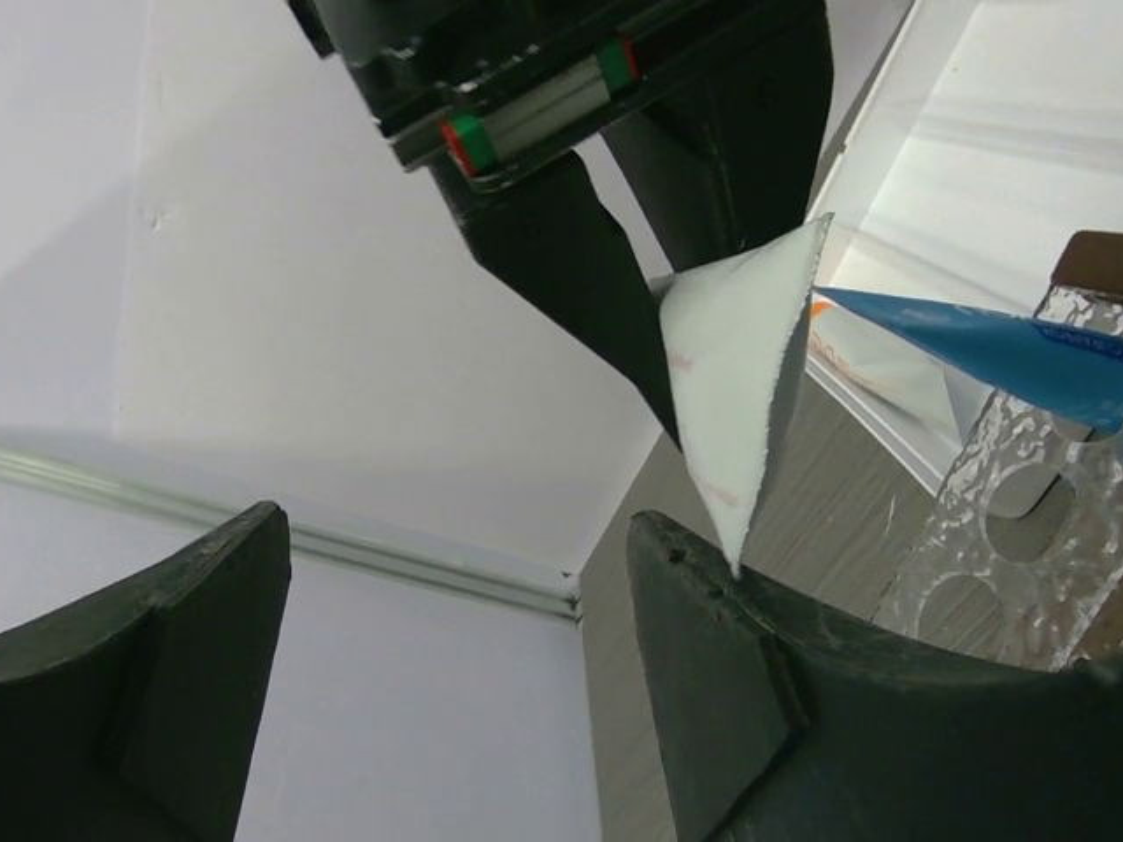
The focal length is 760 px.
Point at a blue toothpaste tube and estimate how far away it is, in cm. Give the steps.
Position in the image: (1081, 372)
Endpoints: (1009, 393), (1030, 319)
Span in the image = sqrt((1030 - 1009)**2 + (393 - 319)**2) = 77 px
Actual span ~ 2.3 cm
Distance from the camera = focal length * actual span / span in the image = 760 * 2.3 / 77 = 22.7 cm
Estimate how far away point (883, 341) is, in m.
0.460
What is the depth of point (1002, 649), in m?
0.250
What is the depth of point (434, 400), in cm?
84.3
